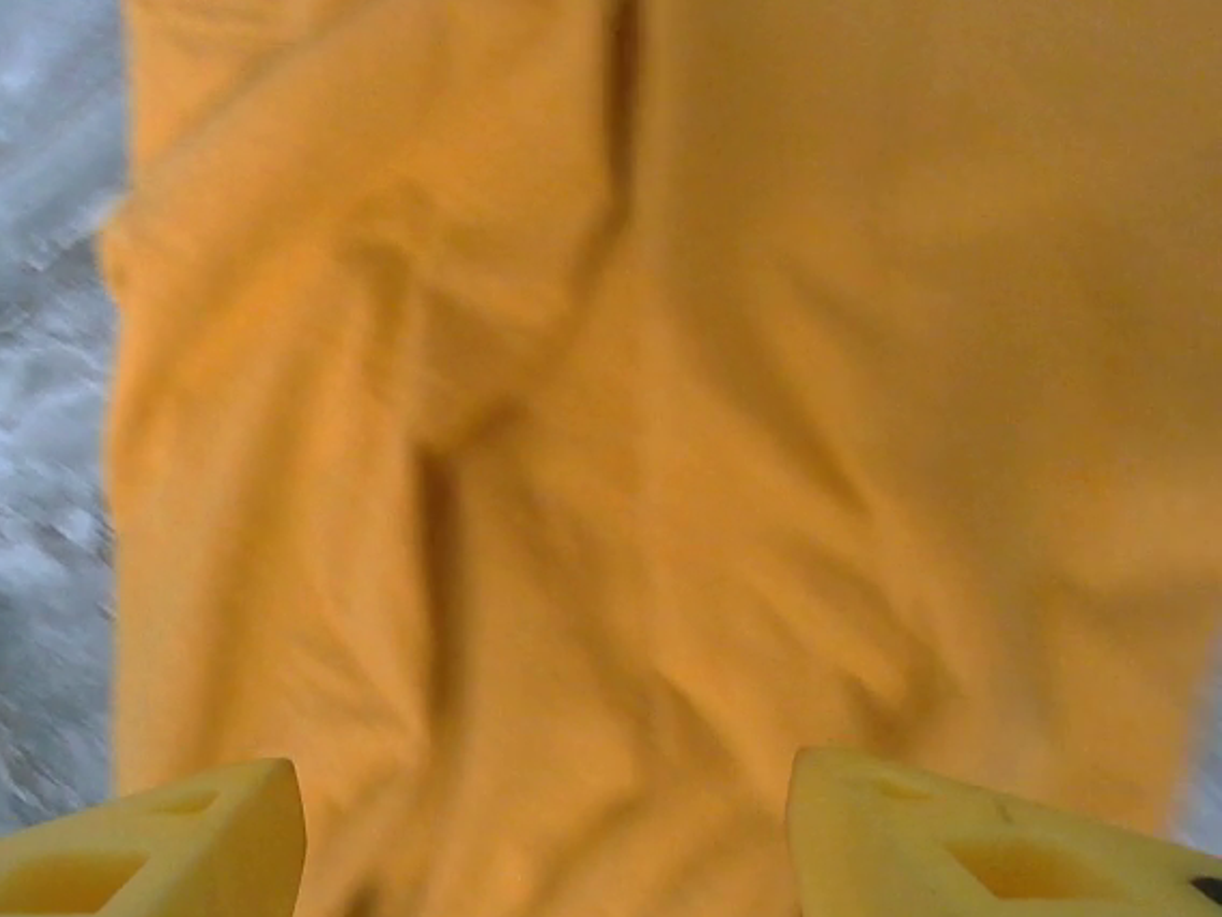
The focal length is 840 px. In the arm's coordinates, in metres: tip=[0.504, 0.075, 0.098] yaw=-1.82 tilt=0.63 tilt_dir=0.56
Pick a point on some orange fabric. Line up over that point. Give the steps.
Orange fabric: pixel (670, 373)
Where the gripper would land: (732, 651)
Error right in the image ≈ -0.011 m
Error up in the image ≈ 0.054 m
Image right, in the arm's axes = (cos(yaw), sin(yaw)) = (cos(-1.82), sin(-1.82)) = (-0.247, -0.969)
Image up, in the arm's axes = (-sin(yaw), cos(yaw)) = (0.969, -0.247)
Move = error right × image right + error up × image up = -0.011 × (-0.247, -0.969) + 0.054 × (0.969, -0.247) = (0.055, -0.003) m
New position = tip + move = (0.504, 0.075) + (0.055, -0.003) = (0.559, 0.072) m
Length of the move = √(0.055² + (-0.003)²) = 0.055 m
Lined up to begin with (within 0.02 m)? 0.055 ≥ 0.02, so no
